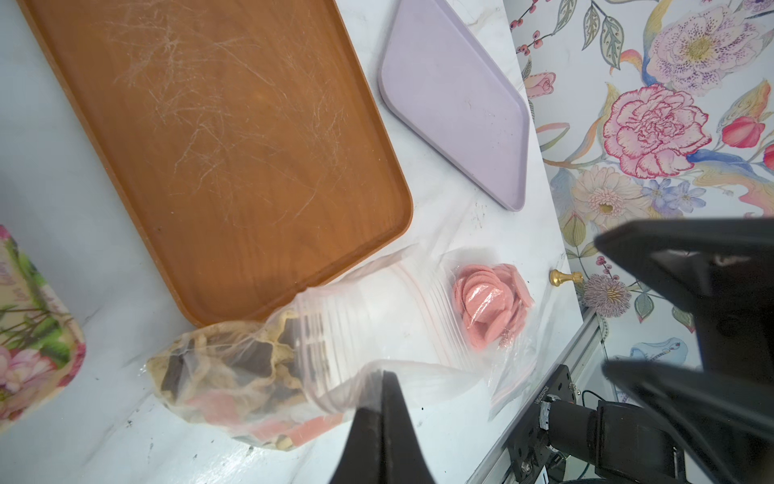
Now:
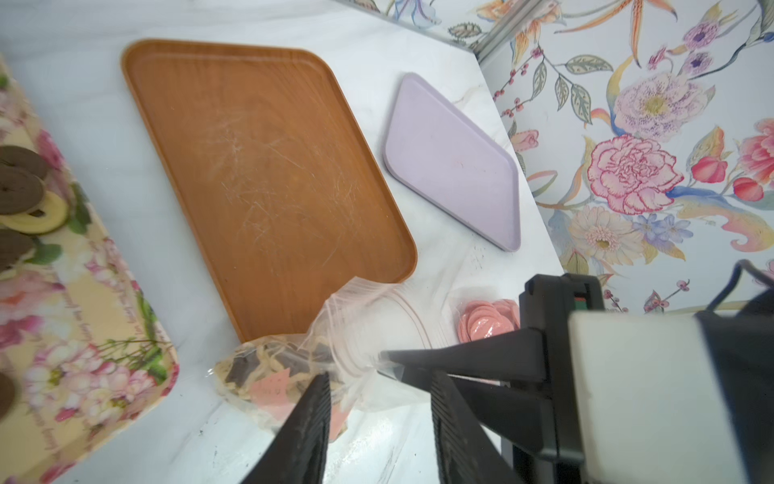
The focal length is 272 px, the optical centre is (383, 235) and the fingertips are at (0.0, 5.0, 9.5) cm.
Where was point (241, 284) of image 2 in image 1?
[181, 236]
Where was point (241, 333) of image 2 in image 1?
[182, 301]
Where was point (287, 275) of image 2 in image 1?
[248, 226]
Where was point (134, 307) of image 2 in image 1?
[8, 262]
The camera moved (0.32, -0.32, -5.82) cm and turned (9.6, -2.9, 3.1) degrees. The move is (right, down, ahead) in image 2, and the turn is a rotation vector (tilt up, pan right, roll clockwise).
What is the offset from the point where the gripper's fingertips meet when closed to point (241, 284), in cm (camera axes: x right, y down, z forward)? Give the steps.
Match in image 1: (181, 236)
Lens distortion: small
Without the rotation = (181, 236) rotated by (-9.6, 2.9, -3.1) degrees = (200, 292)
Parallax in x = 200 − 241 = -41 px
Pixels from centre = 200 − 383 = -183 px
Depth = (focal length × move right − pixels from centre × move ahead) / parallax = (272 × 0.32 − (-183) × (-5.82)) / (-41) = (87.04 − 1065.06) / (-41) = -978.02 / (-41) = 23.9 cm
Right of the camera ≈ -12.4 cm
Down from the camera ≈ 4.0 cm
Offset = (right, down, depth) − fingertips = (-12.4, 4.0, 23.9) − (0.0, 5.0, 9.5) = (-12.4, -1.0, 14.4) cm
Between the fingers? no
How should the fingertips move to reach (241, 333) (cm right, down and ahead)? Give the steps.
Match in image 1: (182, 301)
Lens distortion: small
Without the rotation = (182, 301) rotated by (-9.6, 2.9, -3.1) degrees = (197, 359)
Parallax in x = 197 − 241 = -44 px
Pixels from centre = 197 − 383 = -186 px
Depth = (focal length × move right − pixels from centre × move ahead) / parallax = (272 × 0.32 − (-186) × (-5.82)) / (-44) = (87.04 − 1082.52) / (-44) = -995.48 / (-44) = 22.6 cm
Right of the camera ≈ -11.8 cm
Down from the camera ≈ 7.6 cm
Offset = (right, down, depth) − fingertips = (-11.8, 7.6, 22.6) − (0.0, 5.0, 9.5) = (-11.8, 2.6, 13.1) cm
Between the fingers? no
